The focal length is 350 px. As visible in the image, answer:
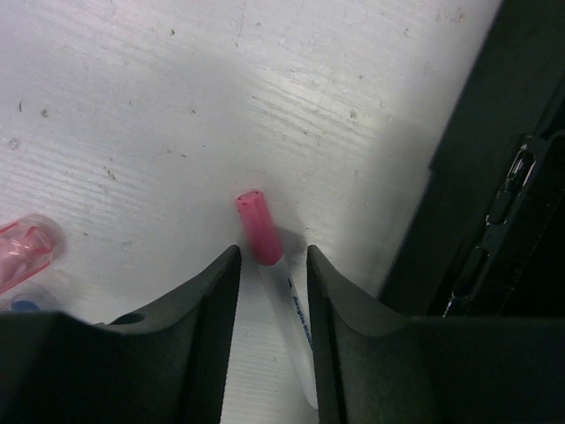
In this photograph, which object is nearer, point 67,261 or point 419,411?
point 419,411

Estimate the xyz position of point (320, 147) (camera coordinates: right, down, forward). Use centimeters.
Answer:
(1.4, -2.8, 14.4)

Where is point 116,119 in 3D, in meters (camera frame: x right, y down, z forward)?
(-0.064, -0.036, 0.128)

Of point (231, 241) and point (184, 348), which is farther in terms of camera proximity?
point (231, 241)

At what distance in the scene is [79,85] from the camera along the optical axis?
0.404 ft

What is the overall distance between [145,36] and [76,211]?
7.2cm

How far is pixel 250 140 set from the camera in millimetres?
139

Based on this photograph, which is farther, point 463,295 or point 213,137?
point 213,137

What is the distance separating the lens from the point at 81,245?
13.9 centimetres

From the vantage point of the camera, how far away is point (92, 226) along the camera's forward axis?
0.14 meters

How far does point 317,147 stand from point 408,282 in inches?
2.71

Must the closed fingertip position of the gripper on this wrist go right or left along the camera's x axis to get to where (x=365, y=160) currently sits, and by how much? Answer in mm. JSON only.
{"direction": "right", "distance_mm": 42}

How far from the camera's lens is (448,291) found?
0.12 meters

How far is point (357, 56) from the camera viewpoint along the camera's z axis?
0.14m

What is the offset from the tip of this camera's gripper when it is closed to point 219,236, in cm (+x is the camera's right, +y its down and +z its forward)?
(-2.1, -1.5, 0.0)

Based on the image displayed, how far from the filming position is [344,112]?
142 millimetres

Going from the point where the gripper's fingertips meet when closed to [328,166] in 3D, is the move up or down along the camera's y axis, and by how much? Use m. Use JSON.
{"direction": "up", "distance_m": 0.045}

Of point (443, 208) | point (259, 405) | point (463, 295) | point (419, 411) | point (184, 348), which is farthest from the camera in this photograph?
point (259, 405)

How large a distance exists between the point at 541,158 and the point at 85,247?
0.550 ft

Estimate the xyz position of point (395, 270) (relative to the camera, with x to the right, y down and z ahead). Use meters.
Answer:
(0.051, 0.026, 0.161)

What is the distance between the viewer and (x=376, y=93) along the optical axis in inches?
5.58

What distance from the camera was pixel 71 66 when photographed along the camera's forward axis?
121mm

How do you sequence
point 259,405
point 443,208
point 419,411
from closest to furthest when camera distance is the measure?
point 419,411 < point 443,208 < point 259,405

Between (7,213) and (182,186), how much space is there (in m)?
0.07

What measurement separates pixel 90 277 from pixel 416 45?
6.53 inches

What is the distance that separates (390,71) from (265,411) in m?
0.17

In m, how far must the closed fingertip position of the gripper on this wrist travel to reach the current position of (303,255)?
0.02
